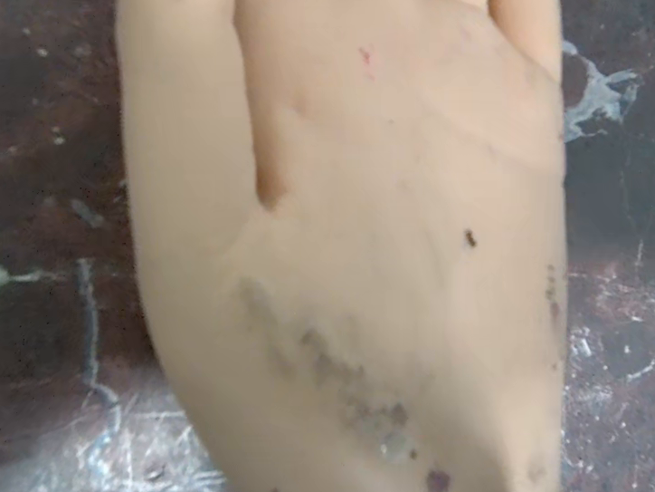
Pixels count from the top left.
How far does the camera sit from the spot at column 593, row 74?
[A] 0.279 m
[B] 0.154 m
B
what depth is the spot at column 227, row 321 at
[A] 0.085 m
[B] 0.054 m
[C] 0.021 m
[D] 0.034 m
A
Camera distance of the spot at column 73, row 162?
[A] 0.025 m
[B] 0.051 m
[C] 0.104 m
C
